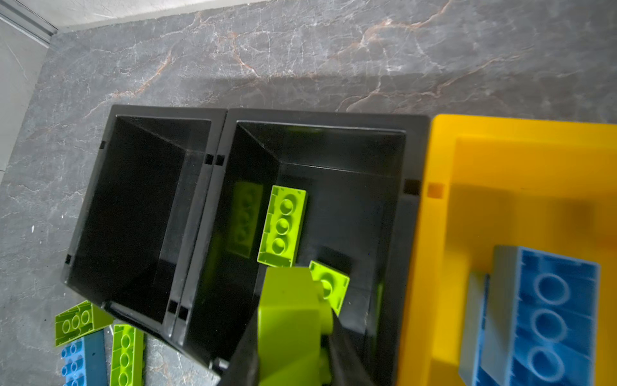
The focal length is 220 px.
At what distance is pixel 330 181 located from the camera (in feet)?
0.628

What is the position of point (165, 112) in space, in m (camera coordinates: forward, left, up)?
(0.162, 0.098, 0.057)

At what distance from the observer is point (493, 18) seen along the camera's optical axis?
0.575 ft

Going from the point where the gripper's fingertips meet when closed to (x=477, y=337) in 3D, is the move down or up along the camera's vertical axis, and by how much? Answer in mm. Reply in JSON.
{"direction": "down", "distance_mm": 27}

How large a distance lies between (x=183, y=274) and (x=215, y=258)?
0.019 m

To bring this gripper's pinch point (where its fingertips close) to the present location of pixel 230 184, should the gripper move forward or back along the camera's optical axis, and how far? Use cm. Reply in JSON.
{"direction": "forward", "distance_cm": 4.7}

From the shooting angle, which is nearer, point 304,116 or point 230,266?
point 304,116

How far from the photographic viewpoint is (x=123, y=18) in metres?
0.368

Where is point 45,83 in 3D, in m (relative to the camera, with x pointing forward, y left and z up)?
(0.399, 0.465, 0.190)

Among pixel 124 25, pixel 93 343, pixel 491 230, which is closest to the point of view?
pixel 491 230

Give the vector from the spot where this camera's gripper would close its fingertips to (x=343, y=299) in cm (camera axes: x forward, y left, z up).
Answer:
(7.7, -3.9, -2.9)

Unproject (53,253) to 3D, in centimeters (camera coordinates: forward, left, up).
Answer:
(30.7, 34.5, -8.1)

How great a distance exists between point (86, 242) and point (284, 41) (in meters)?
0.257

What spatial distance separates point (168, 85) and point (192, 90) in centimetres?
4.6

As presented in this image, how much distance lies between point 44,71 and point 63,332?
0.453 meters

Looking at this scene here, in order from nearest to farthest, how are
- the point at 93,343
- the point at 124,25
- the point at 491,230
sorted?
the point at 491,230, the point at 93,343, the point at 124,25

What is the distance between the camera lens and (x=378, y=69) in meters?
0.199

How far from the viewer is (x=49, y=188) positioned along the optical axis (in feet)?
1.108

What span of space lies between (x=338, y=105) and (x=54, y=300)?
0.431 m

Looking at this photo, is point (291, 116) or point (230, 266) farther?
point (230, 266)

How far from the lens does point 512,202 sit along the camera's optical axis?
147 mm

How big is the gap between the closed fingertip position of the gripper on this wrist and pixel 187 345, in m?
0.077

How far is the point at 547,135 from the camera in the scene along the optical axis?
89 mm

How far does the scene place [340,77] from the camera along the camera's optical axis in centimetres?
21.0

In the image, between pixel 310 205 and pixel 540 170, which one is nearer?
pixel 540 170

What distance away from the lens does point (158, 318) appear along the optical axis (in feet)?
0.591

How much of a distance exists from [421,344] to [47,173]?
0.527m
